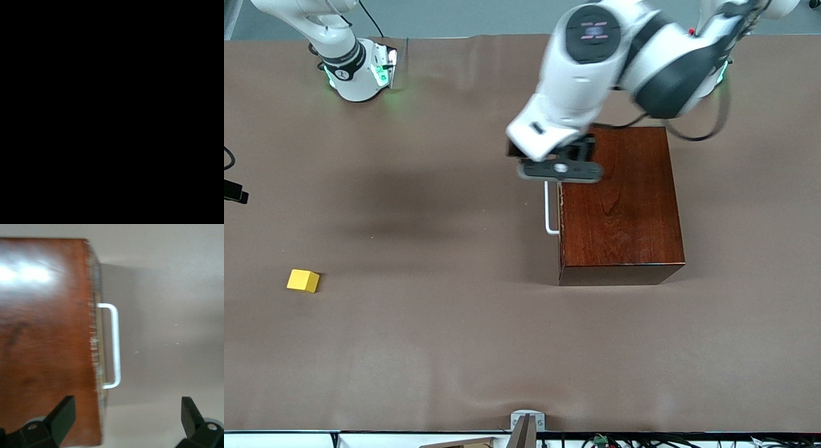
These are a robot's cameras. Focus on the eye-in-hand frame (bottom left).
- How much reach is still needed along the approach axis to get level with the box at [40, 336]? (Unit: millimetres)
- ~109 mm
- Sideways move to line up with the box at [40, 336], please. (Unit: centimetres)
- Left 13.8 cm
